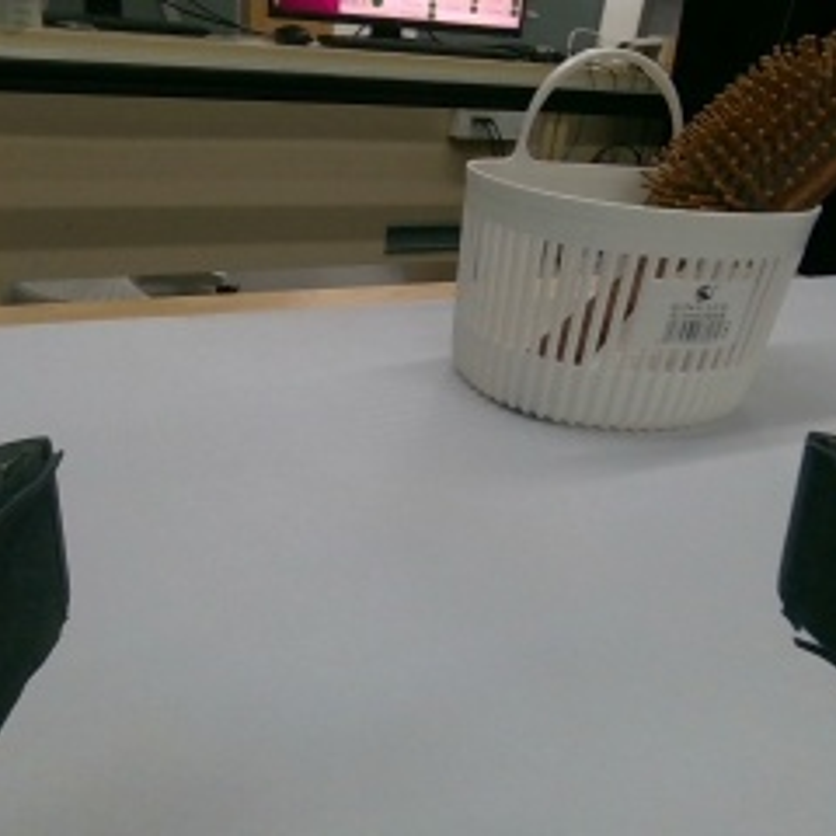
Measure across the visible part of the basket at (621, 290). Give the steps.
Actual span ≈ 14.3 cm
Edge pixels: (467, 187), (774, 310)
Apparent span = √((774 - 467)² + (310 - 187)²) = 331 px
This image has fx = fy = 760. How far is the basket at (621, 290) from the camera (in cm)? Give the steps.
Depth = focal length · actual span / apparent span = 760 · 14.3 / 331 = 32.8 cm
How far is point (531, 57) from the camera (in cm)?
167.6
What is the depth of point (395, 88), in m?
1.158
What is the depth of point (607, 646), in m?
0.219
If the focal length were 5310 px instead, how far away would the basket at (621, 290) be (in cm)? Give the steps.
Depth = focal length · actual span / apparent span = 5310 · 14.3 / 331 = 229.4 cm
